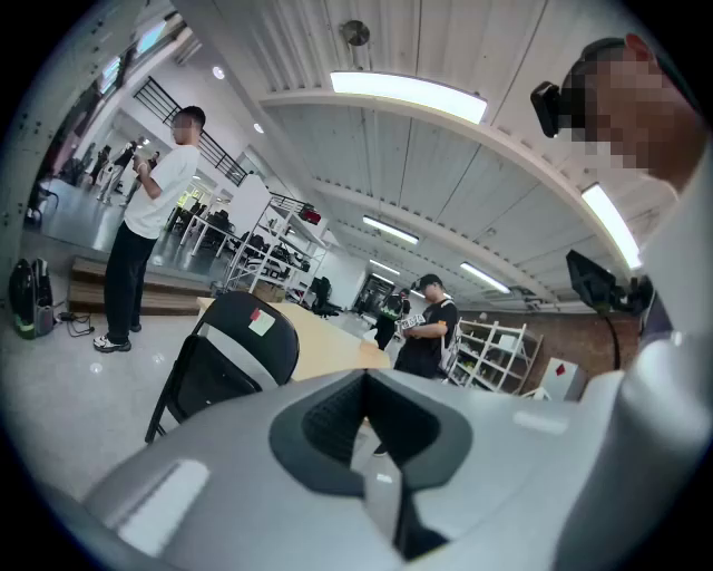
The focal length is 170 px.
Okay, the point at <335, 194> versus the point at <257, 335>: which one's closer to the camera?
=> The point at <257, 335>.
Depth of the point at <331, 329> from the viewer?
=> 135 centimetres.
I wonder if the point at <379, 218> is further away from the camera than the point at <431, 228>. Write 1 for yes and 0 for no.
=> 1
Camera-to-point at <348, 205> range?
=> 348 centimetres.
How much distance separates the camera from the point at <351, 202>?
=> 310 centimetres.
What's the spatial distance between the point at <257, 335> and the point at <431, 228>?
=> 310 centimetres.
